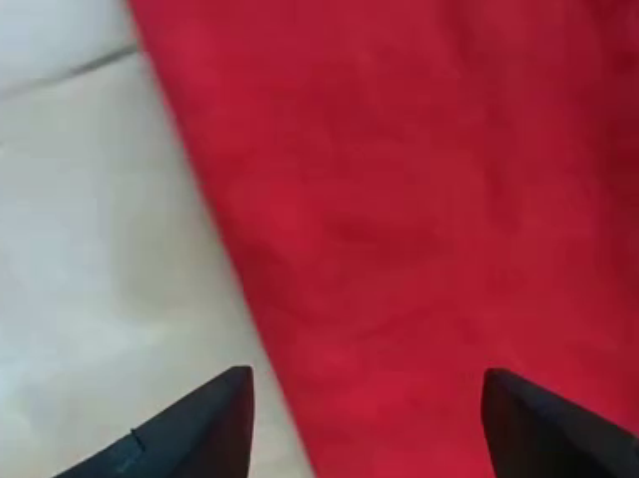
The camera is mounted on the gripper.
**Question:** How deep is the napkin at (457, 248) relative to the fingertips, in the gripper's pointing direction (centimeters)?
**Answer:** Approx. 3.6cm.

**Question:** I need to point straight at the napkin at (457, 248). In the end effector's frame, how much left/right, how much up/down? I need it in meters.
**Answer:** 0.023m right, 0.022m up.

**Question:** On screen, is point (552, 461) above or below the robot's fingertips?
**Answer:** Below.

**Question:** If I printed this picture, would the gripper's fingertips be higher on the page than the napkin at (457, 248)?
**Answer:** No.

